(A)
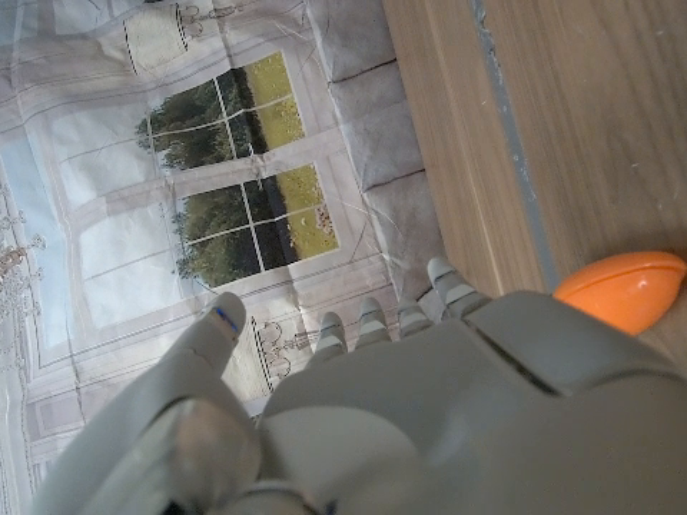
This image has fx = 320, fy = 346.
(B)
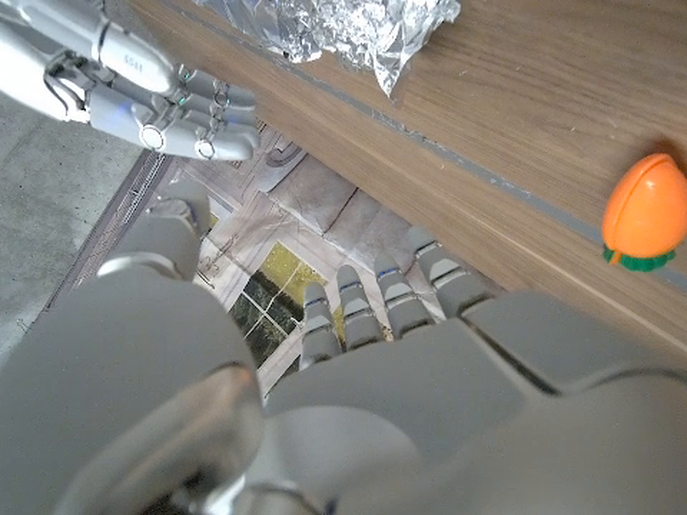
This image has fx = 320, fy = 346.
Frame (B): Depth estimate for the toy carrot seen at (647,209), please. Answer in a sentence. The distance between the camera and the toy carrot seen at (647,209) comes out to 190 millimeters.
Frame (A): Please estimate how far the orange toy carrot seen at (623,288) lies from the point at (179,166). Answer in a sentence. The vector from the orange toy carrot seen at (623,288) to the point at (179,166) has a length of 556 millimeters.
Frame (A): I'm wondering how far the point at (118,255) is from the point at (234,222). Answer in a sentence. The direct distance between the point at (234,222) and the point at (118,255) works out to 186 millimeters.
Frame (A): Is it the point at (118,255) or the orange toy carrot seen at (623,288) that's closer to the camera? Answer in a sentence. For the point at (118,255) versus the orange toy carrot seen at (623,288), closer to the camera is the orange toy carrot seen at (623,288).
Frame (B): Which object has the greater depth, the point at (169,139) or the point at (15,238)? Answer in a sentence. Of the point at (169,139) and the point at (15,238), the more remote from the camera is the point at (15,238).
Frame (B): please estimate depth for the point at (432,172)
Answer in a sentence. The camera sees the point at (432,172) at a depth of 394 millimeters.
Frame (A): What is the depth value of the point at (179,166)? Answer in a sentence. The distance between the lens and the point at (179,166) is 512 millimeters.
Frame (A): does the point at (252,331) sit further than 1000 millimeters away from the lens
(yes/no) No
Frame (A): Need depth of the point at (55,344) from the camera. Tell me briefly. The scene depth at the point at (55,344) is 496 millimeters.
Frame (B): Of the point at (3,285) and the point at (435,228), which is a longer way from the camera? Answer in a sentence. Between the point at (435,228) and the point at (3,285), the one that lies farther from the camera is the point at (3,285).
